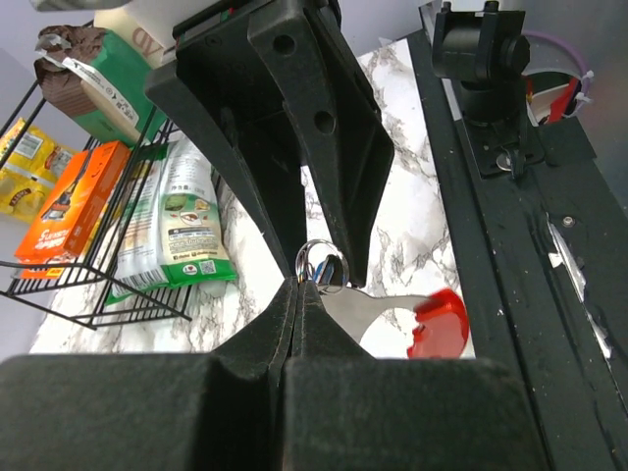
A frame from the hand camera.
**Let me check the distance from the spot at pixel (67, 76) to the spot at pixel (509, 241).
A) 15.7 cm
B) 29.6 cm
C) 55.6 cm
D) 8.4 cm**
C

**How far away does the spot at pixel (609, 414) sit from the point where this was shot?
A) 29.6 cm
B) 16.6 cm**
A

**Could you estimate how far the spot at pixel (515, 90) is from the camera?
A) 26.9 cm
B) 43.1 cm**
B

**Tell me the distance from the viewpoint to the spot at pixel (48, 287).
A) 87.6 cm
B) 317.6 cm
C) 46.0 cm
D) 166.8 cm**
C

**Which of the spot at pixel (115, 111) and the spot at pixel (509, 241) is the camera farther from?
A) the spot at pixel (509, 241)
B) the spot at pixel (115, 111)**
B

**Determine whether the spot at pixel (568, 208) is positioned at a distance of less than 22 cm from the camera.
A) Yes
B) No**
B

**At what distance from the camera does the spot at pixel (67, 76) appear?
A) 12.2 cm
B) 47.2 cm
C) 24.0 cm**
B

